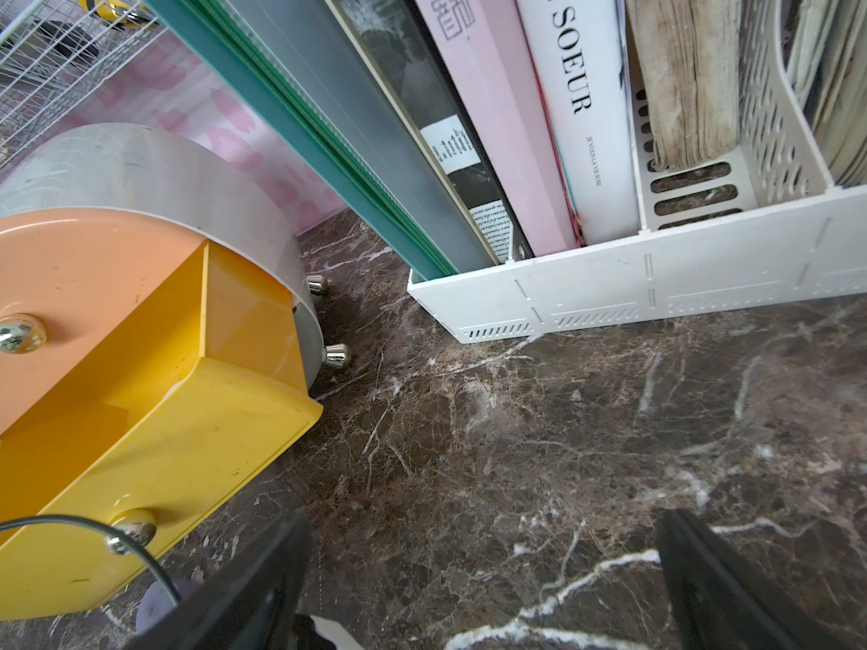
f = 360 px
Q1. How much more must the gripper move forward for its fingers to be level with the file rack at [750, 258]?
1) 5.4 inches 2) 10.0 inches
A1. 1

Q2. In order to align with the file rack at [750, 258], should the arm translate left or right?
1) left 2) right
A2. 2

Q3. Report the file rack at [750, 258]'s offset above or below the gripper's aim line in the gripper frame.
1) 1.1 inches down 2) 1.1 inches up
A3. 2

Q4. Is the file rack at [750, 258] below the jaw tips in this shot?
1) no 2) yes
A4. 1

